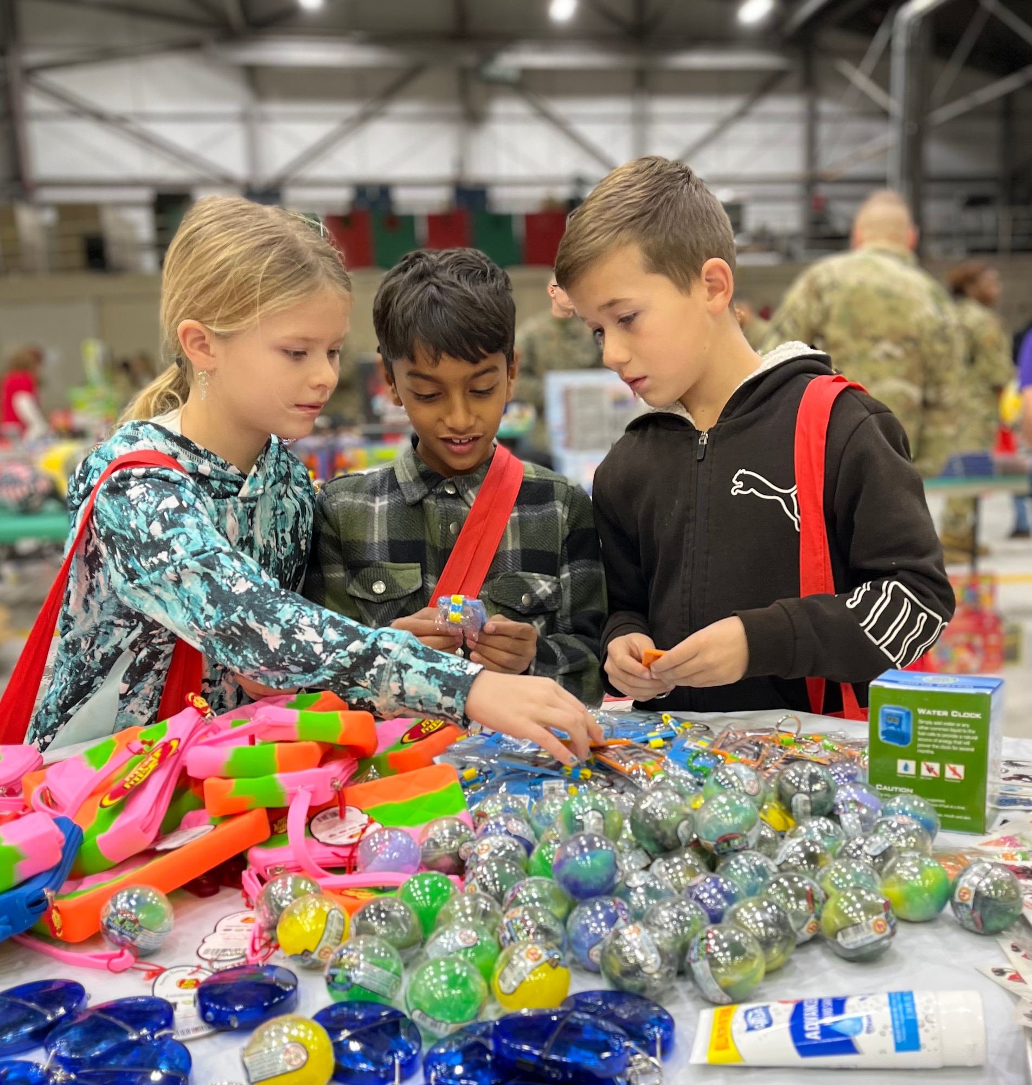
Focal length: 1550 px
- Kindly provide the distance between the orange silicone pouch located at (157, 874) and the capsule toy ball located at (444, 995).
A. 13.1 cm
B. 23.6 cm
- B
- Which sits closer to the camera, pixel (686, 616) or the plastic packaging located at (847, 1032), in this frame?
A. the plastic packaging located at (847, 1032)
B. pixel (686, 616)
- A
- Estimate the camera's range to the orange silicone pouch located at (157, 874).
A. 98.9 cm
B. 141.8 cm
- A
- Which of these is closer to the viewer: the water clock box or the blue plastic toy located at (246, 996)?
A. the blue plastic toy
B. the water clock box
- A
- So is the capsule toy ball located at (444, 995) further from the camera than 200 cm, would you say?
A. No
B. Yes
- A
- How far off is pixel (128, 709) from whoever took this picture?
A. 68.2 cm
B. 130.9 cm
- B
